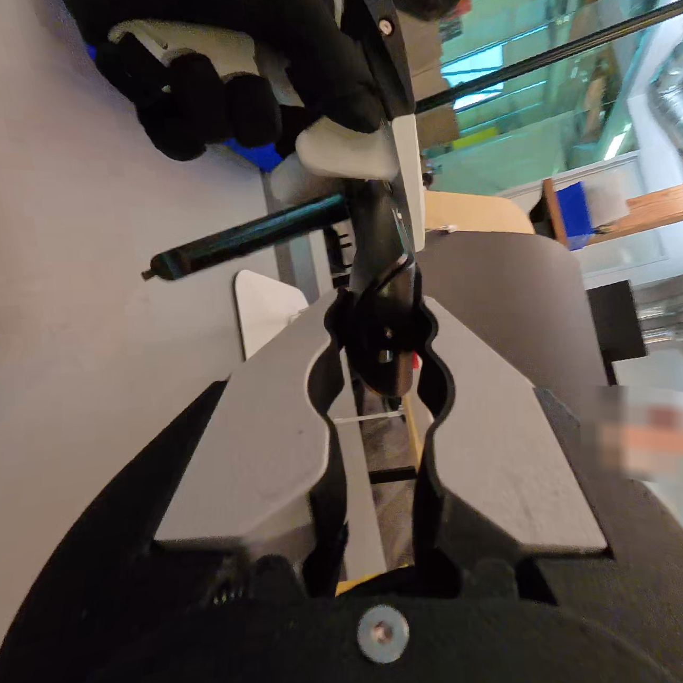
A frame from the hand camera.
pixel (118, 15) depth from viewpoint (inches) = 7
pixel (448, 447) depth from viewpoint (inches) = 3
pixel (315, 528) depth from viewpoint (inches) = 3
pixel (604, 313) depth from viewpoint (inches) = 65
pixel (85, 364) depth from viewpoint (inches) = 12
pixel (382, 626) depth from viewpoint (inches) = 2
